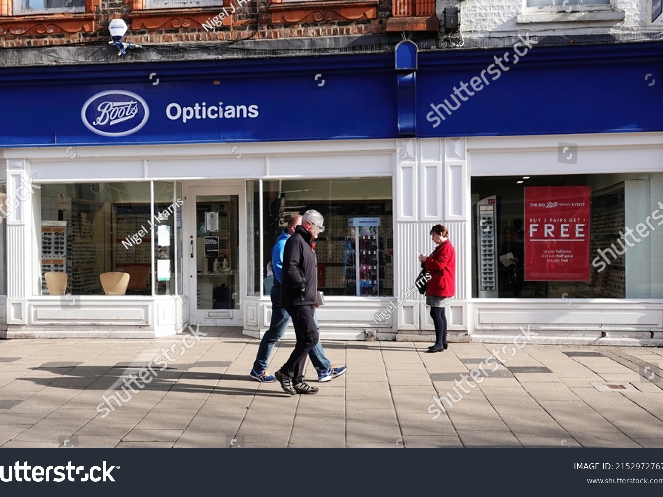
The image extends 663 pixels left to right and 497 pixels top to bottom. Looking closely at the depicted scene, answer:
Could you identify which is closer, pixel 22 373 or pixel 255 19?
pixel 22 373

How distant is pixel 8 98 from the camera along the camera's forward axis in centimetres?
1114

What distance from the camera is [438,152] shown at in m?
10.6

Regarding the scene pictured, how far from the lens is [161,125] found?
10.9 meters

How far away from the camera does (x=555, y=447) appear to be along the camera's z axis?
5.52 m

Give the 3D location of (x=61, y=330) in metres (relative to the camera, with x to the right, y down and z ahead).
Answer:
(-4.32, 1.32, 11.29)

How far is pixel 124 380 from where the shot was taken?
8.10 meters

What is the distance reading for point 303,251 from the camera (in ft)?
23.9

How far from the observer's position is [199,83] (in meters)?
10.9

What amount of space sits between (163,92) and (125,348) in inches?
156

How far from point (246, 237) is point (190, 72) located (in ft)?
8.93

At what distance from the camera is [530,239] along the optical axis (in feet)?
35.6

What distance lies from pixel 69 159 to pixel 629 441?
9.08m

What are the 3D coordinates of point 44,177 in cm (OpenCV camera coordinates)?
(-459, -113, 1129)

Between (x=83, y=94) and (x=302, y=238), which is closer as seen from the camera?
(x=302, y=238)

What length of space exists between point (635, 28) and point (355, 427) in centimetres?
757

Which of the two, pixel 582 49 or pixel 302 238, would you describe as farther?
pixel 582 49

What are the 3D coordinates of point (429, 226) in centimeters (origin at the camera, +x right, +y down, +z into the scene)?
(147, -33, 1065)

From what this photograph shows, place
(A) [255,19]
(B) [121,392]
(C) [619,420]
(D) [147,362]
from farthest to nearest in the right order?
1. (A) [255,19]
2. (D) [147,362]
3. (B) [121,392]
4. (C) [619,420]

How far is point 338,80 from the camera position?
420 inches

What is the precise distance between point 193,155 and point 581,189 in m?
5.91

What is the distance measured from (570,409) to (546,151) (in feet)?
16.1

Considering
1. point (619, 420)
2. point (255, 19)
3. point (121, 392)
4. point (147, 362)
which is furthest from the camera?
point (255, 19)
